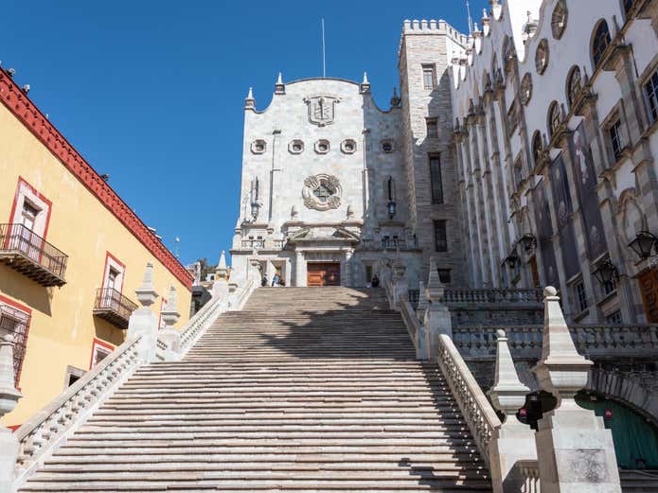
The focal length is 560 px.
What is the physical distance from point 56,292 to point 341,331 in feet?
28.0

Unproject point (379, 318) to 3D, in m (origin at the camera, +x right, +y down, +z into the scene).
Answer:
(1.74, 2.49, 19.29)

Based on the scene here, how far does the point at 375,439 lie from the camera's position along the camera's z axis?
979 centimetres

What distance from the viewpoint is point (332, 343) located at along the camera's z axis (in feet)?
53.4

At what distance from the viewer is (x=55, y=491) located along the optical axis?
8.42 meters

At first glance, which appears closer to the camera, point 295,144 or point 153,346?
point 153,346

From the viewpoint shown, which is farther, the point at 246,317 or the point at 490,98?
the point at 490,98

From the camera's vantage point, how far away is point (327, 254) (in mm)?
33313

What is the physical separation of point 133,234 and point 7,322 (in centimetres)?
852

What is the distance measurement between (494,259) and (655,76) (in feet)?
45.2

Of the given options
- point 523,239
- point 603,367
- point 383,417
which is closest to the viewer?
point 383,417

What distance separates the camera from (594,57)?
18803 mm

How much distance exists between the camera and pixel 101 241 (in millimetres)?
19055

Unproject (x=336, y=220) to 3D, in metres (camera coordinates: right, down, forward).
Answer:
(0.50, -1.68, 36.54)

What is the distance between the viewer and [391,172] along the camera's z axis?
3827cm

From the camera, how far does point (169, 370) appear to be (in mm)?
13637

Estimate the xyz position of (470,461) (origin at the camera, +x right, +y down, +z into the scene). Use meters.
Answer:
(2.26, 3.45, 8.96)

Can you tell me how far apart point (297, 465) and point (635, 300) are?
1150cm

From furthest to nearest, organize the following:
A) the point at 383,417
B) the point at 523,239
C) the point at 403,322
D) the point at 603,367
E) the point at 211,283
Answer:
the point at 211,283
the point at 523,239
the point at 403,322
the point at 603,367
the point at 383,417

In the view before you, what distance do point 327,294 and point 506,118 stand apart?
12.2m

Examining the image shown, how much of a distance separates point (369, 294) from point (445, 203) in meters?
12.2

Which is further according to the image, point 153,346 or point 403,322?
point 403,322

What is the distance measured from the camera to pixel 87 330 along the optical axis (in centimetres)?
1779
